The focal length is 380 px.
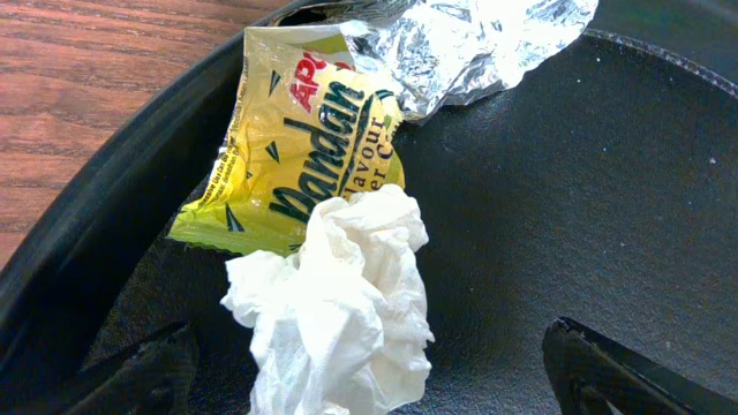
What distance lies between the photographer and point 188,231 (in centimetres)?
8.7

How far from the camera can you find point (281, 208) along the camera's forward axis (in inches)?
3.53

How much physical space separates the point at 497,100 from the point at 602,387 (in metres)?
0.093

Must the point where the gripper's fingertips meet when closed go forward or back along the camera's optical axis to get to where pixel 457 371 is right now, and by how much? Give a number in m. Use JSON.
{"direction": "forward", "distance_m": 0.018}

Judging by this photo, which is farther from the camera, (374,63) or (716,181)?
(716,181)

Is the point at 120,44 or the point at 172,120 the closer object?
the point at 172,120

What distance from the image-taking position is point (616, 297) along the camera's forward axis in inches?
5.11

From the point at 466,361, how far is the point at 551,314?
0.112 ft

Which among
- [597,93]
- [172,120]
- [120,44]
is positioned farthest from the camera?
[597,93]

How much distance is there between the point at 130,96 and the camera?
4.23 inches

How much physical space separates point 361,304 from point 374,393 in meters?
0.022

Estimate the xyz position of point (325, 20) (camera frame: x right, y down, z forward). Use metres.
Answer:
(-0.012, -0.050, 0.099)

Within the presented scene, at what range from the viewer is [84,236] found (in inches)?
3.23

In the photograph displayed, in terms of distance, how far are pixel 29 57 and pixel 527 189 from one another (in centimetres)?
15.5

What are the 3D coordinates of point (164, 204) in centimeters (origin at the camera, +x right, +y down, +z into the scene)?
(-5.4, -0.1, 9.6)

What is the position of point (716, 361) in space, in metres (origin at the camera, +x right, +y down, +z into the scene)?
(0.125, 0.055, 0.134)

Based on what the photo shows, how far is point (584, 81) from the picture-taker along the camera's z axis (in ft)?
0.462

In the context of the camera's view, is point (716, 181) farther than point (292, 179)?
Yes

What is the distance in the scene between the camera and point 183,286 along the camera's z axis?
0.100 metres

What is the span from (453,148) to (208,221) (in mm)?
79

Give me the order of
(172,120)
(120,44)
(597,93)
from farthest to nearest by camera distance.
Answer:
(597,93) → (120,44) → (172,120)

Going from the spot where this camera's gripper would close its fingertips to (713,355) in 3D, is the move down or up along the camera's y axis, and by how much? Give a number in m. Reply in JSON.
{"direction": "down", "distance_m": 0.020}

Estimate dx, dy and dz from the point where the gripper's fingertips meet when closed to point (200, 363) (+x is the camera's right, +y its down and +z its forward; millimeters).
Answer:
(-44, 7, 2)

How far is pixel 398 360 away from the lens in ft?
0.278

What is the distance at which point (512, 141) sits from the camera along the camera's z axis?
130 mm

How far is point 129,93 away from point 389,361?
0.103 metres

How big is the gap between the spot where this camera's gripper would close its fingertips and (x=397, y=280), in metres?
0.021
